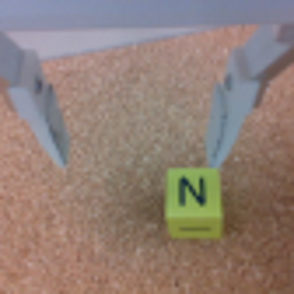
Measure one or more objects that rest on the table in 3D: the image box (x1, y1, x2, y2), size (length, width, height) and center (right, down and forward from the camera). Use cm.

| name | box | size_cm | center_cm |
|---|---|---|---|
| yellow-green letter cube | [164, 168, 224, 238] | [3.7, 3.6, 3.6] | [3.2, 3.9, 24.5] |

